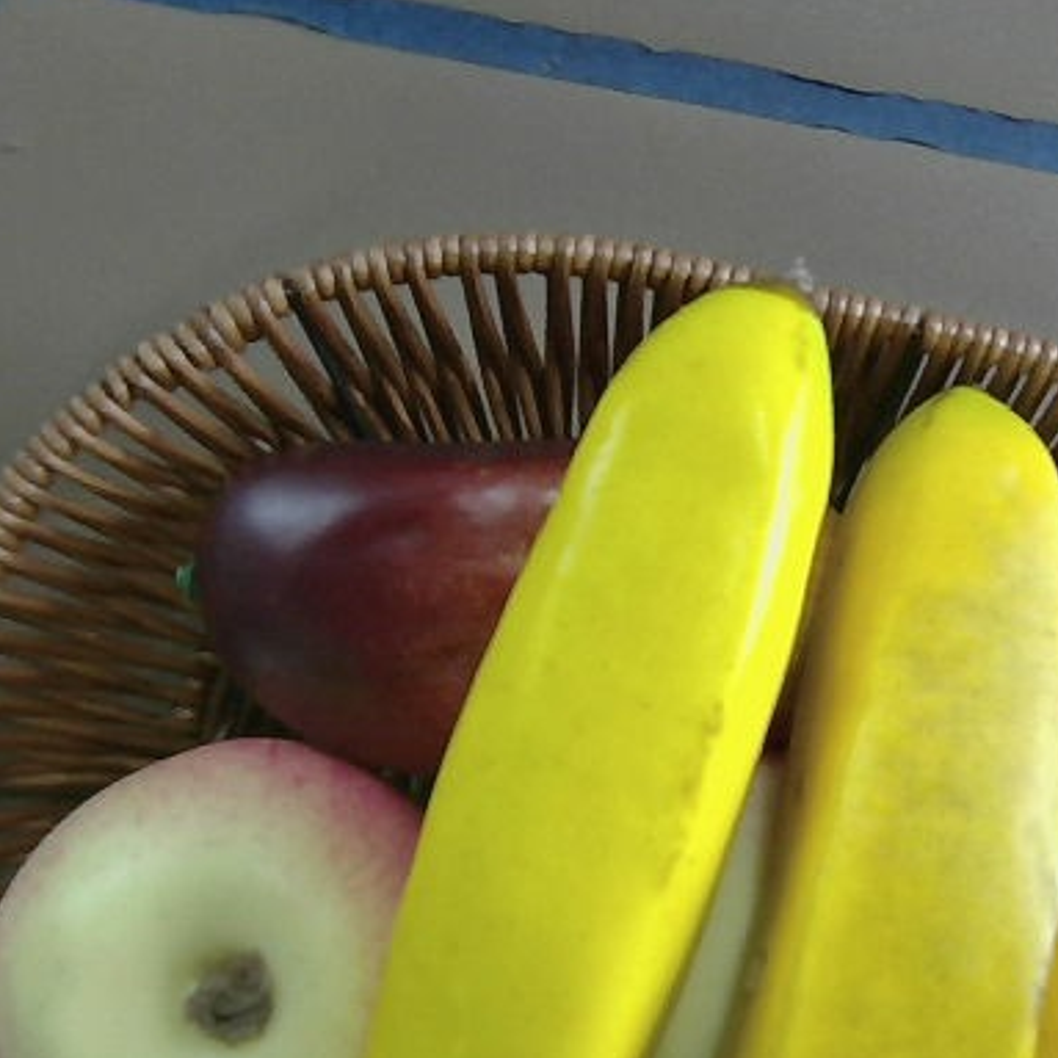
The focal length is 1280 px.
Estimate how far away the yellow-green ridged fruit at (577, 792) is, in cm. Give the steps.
Real span ≈ 3.8 cm
Edges: (448, 751), (727, 840)
Span in pixels = √((727 - 448)² + (840 - 751)²) = 293 px
Distance from the camera = focal length · real span / span in pixels = 1280 · 3.8 / 293 = 16.6 cm
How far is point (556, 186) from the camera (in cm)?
25.9
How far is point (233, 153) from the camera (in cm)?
25.4
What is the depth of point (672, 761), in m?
0.16
